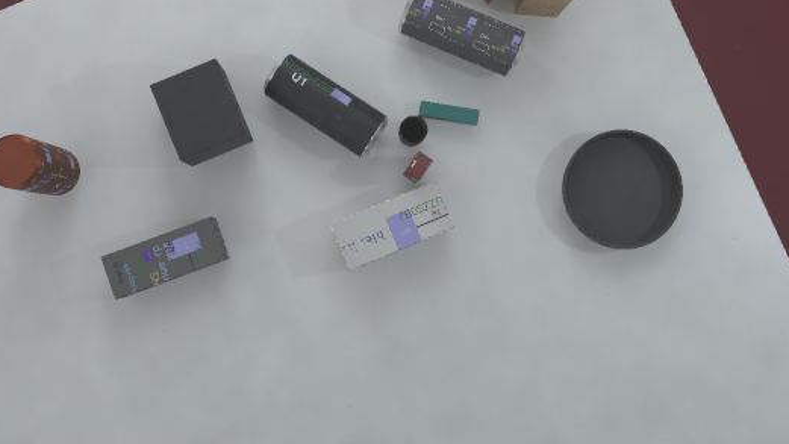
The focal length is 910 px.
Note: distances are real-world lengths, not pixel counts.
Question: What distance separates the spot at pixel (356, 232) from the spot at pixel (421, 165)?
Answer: 10 centimetres

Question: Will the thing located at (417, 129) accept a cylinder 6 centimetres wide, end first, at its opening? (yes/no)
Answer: no

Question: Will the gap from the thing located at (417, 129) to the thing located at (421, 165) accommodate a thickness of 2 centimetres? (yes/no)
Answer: no

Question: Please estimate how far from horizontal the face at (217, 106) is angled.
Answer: 0°

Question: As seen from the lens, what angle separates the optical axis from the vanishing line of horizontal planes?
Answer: 87°

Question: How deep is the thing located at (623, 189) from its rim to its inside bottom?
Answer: 2 centimetres

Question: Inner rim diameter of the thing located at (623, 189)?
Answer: 12 centimetres

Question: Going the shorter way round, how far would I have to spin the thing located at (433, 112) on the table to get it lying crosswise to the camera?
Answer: 9°

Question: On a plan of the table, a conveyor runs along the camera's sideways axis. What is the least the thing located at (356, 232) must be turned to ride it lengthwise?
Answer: 23°

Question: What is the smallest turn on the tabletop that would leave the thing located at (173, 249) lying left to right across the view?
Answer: 20°

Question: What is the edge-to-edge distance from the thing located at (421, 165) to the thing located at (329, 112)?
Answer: 4 centimetres

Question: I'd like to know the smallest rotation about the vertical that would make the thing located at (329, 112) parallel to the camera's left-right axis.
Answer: 33°

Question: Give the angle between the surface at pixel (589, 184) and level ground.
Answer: 0°

